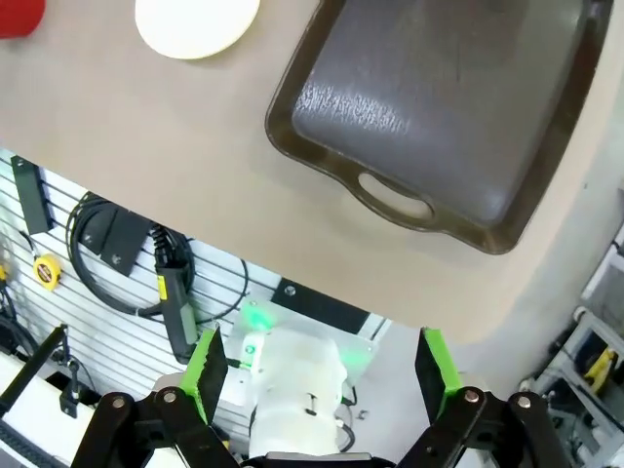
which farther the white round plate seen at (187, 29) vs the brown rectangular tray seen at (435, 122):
The brown rectangular tray.
